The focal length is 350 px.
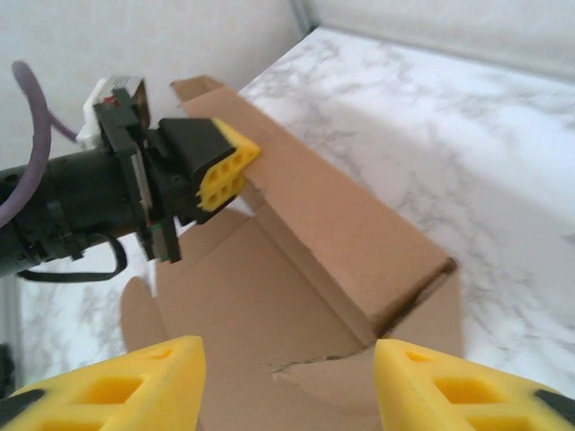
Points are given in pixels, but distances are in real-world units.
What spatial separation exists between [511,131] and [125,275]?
1.660ft

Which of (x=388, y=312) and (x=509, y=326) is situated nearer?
(x=388, y=312)

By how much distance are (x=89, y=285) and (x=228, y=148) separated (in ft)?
1.306

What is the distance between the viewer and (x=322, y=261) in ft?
0.579

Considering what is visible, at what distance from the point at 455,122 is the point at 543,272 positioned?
0.201m

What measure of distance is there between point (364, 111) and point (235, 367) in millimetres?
360

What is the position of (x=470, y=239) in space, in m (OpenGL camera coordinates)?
(0.168, -0.019, -0.323)

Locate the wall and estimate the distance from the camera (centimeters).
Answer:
[341,224], 18.9 centimeters

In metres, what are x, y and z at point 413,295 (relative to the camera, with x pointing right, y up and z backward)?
(0.056, -0.034, -0.156)

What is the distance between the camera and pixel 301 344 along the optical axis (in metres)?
0.328

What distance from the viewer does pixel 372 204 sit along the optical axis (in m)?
0.193

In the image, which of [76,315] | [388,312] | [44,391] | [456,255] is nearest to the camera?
[44,391]

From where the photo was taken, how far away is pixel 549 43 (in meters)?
0.398

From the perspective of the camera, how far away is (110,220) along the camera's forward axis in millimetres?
200

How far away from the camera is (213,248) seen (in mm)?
446

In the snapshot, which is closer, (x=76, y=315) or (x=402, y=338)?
(x=402, y=338)

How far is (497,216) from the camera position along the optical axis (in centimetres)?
32.5

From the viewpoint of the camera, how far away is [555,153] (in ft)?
1.110
